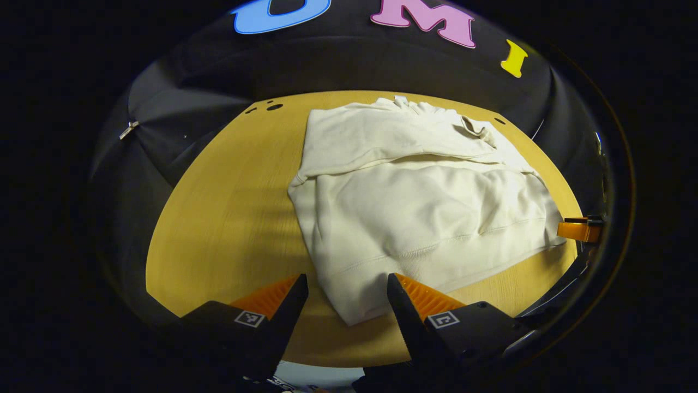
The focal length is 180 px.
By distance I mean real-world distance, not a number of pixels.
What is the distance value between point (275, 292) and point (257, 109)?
642 mm

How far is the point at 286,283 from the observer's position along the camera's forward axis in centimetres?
11.7

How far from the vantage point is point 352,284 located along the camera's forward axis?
0.467 ft

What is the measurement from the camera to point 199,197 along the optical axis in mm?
234

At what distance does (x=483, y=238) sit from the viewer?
0.485 feet

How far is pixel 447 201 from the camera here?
0.578 ft

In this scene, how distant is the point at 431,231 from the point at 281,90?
0.69 meters

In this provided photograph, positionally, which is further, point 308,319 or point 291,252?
point 291,252

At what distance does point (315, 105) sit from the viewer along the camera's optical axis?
44.4 centimetres

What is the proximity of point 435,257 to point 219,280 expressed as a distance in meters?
0.25

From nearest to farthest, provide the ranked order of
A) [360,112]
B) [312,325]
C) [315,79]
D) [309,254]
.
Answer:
[312,325]
[309,254]
[360,112]
[315,79]

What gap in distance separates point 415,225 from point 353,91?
1.973ft

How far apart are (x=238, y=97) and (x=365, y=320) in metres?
0.82

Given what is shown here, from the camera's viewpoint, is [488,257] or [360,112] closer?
[488,257]

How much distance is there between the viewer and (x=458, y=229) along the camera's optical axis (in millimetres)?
157

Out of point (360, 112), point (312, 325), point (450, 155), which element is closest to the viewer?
point (312, 325)

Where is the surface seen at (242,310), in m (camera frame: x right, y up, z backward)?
(-0.057, -0.068, -0.063)

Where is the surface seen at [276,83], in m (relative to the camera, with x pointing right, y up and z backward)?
(-0.261, 0.480, -0.457)

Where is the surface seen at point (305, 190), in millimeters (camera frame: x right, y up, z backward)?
(-55, 15, -218)

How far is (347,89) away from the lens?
1.738 feet

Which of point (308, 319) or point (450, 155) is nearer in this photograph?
point (308, 319)

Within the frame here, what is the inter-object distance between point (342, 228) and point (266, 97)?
67.7 cm

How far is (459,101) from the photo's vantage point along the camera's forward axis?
521 millimetres
